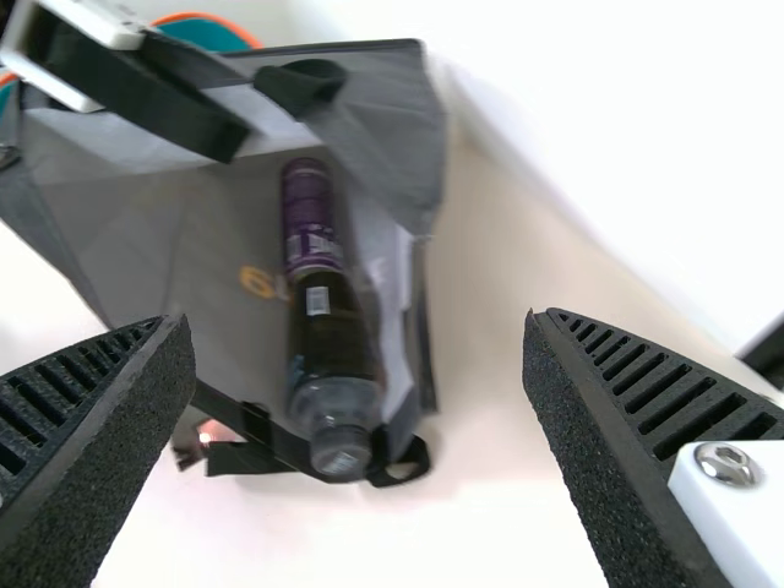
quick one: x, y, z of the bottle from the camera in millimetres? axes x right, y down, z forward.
(-42, 73, 347)
